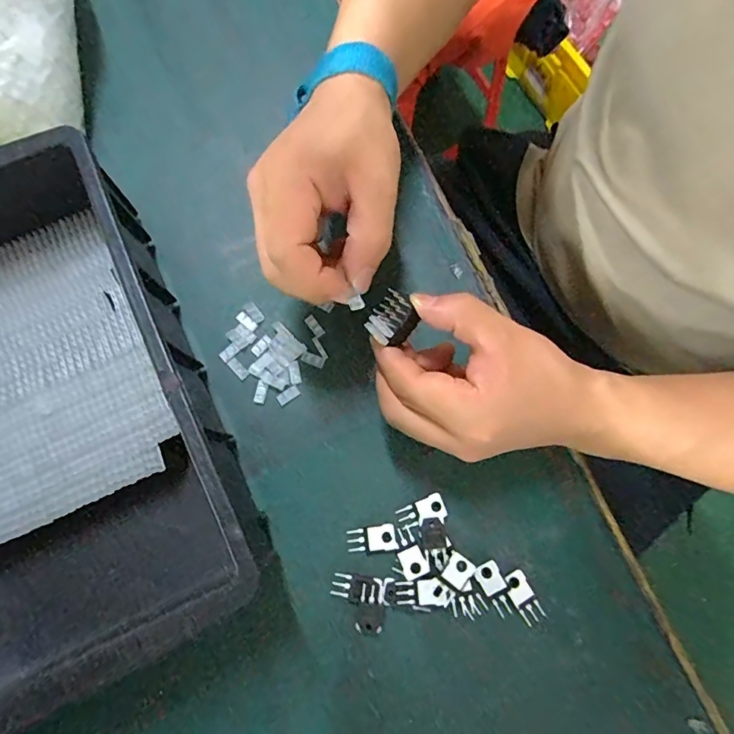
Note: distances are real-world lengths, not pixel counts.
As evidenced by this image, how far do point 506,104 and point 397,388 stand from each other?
47.98 inches

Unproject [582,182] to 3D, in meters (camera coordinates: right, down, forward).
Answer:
(0.157, -0.135, 0.344)

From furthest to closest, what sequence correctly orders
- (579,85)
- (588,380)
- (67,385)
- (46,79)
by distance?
1. (579,85)
2. (46,79)
3. (67,385)
4. (588,380)

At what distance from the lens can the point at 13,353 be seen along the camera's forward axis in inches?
11.96

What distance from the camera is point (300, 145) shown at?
0.787 ft

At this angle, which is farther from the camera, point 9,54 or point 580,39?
point 580,39

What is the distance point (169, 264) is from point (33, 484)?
17.0cm

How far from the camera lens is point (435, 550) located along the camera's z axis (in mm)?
295

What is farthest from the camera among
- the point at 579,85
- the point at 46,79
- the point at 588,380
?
the point at 579,85

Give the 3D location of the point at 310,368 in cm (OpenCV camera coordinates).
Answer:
(-3.9, 0.1, 32.9)

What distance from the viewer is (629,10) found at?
0.875ft

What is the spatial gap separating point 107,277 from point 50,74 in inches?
6.23

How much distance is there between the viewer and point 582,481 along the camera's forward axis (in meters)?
0.31

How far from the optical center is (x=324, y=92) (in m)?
0.26

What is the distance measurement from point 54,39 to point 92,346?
229mm

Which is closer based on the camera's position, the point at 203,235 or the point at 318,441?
the point at 318,441

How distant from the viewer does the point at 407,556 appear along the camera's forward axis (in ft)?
0.97

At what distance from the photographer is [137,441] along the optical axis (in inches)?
11.45

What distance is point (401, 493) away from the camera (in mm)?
308

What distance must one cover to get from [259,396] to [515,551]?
7.64 inches

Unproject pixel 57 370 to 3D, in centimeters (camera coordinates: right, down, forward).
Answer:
(-19.8, 0.2, 30.2)

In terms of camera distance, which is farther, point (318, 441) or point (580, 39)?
point (580, 39)

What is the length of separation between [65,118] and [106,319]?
0.17 m
